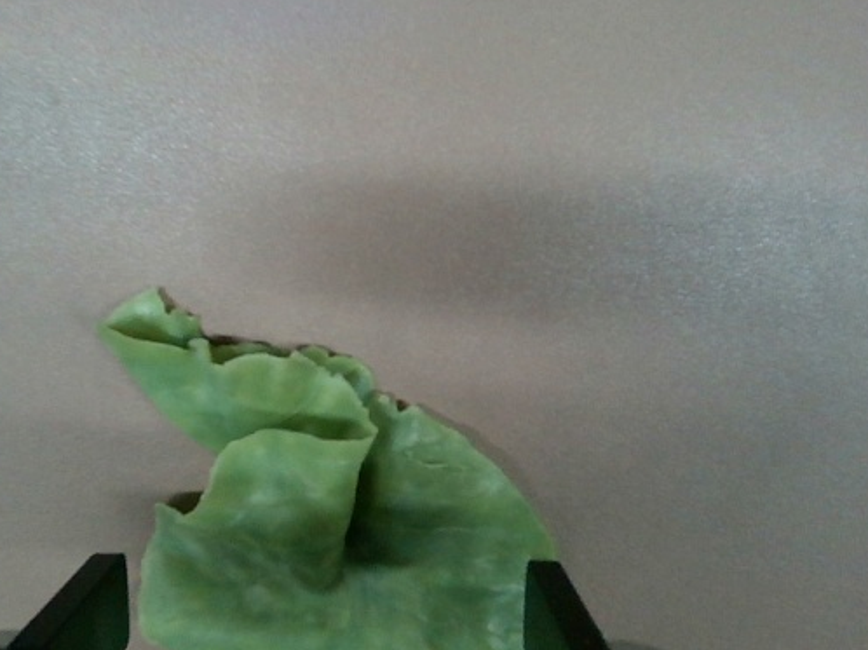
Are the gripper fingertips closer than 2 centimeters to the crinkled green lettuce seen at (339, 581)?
yes
